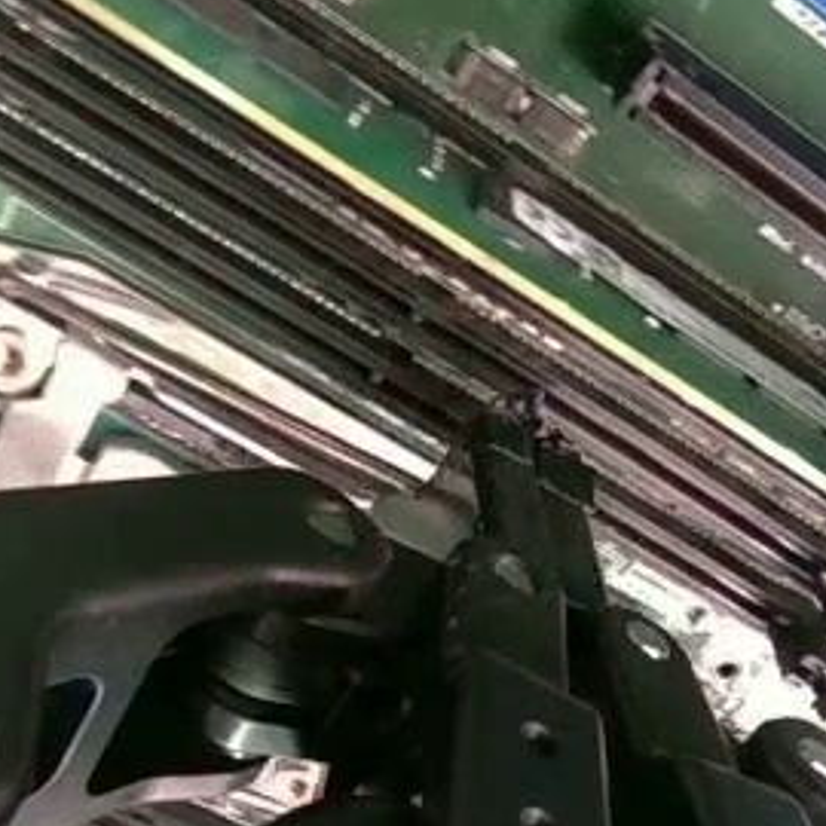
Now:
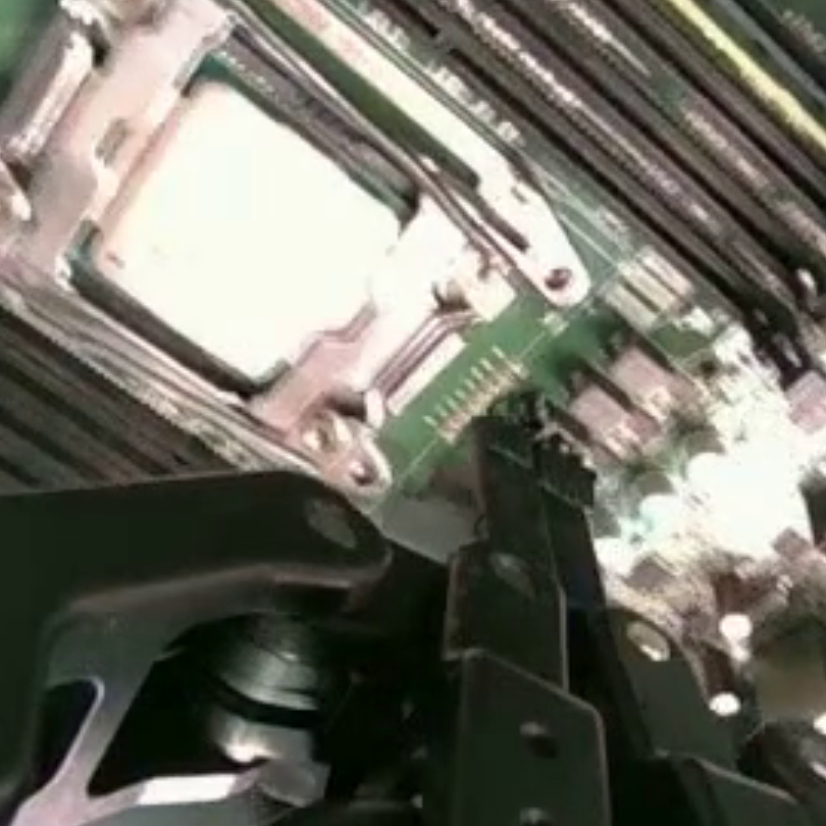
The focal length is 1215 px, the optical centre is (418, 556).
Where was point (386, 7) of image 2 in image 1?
[305, 349]
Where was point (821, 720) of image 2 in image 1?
out of view
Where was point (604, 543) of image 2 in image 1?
out of view
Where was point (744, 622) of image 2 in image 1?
out of view
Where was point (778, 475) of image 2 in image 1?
hidden
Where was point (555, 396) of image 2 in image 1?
hidden
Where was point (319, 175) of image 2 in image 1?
hidden
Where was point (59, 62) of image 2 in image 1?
out of view
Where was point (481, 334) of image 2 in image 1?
hidden
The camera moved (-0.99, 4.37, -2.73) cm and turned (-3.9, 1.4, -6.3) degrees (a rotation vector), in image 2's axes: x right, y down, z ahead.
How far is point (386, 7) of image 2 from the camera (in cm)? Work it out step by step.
In image 1: (305, 349)
Lens distortion: small
Without the rotation = (305, 349) rotated by (3.9, -1.4, 6.3) degrees = (302, 249)
Parallax in y = 249 - 7 = 242 px
Pixels from centre = 249 - 556 = -307 px
Depth = (focal length · move down - pixels from centre · move ahead) / parallax = (1215 · 4.37 - (-307) · (-2.73)) / 242 = (5309.55 - 838.11) / 242 = 4471.44 / 242 = 18.5 cm
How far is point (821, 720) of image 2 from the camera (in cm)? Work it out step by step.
In image 1: out of view, so can't triangulate
Estimated depth ≈ 22.9 cm
